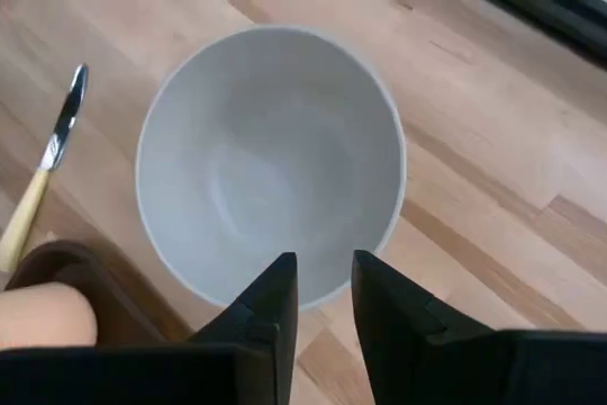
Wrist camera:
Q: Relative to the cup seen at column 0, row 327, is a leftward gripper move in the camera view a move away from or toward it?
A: toward
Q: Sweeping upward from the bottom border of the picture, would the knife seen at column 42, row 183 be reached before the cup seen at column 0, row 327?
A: no
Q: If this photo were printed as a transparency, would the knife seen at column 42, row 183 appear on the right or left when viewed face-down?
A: right
